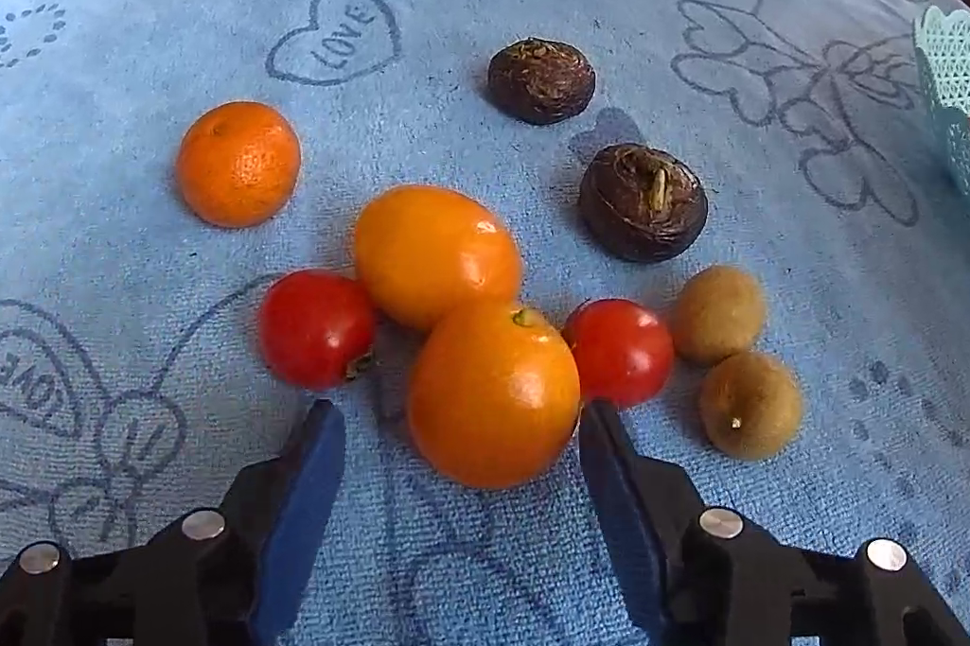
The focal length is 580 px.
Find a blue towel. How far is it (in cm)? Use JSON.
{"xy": [90, 169], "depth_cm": 18.4}
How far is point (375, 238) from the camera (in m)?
0.138
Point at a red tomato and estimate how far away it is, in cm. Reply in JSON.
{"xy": [617, 349], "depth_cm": 13.0}
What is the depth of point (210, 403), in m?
0.136
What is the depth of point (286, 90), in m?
0.214
